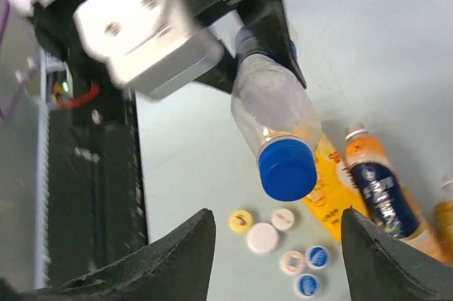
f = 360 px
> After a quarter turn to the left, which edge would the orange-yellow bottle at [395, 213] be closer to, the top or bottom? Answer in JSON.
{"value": "top"}
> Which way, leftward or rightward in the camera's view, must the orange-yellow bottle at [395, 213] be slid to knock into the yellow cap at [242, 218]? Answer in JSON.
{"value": "leftward"}
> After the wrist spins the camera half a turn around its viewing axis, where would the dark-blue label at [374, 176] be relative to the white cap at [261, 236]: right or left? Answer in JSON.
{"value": "left"}
